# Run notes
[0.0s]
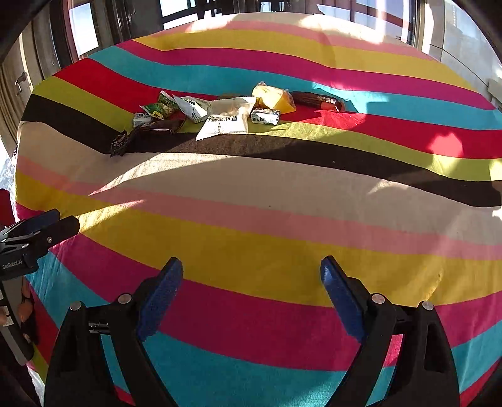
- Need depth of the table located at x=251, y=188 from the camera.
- 16.5 centimetres.
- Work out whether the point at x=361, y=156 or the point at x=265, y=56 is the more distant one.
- The point at x=265, y=56.
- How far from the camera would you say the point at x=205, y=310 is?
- 10.7 centimetres.
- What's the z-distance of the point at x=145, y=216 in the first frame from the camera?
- 15.4 centimetres.
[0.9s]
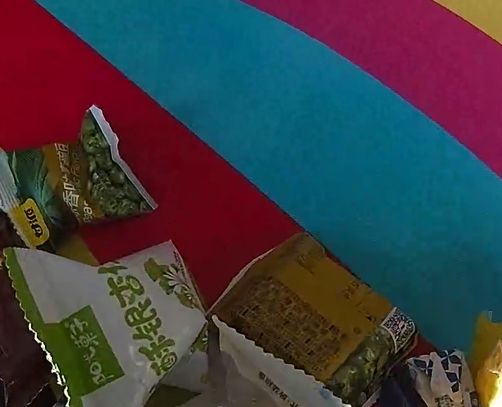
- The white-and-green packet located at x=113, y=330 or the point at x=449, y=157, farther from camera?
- The point at x=449, y=157.
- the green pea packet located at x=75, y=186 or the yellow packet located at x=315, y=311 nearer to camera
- The yellow packet.
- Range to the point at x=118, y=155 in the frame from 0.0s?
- 22.1 centimetres.
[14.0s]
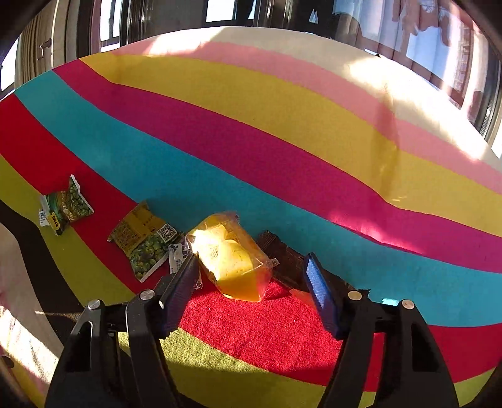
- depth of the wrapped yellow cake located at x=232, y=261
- 10.1 centimetres.
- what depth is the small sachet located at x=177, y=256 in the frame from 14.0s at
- 13.1 centimetres.
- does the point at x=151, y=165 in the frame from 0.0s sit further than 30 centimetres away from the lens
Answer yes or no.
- No.
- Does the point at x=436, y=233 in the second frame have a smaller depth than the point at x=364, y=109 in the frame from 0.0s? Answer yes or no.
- Yes.
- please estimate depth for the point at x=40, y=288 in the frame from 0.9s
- 8.4 centimetres.
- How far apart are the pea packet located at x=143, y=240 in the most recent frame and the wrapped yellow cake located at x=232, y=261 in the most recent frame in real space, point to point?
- 8.1 centimetres.
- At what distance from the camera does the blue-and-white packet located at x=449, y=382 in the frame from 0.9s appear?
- 9.6 centimetres.
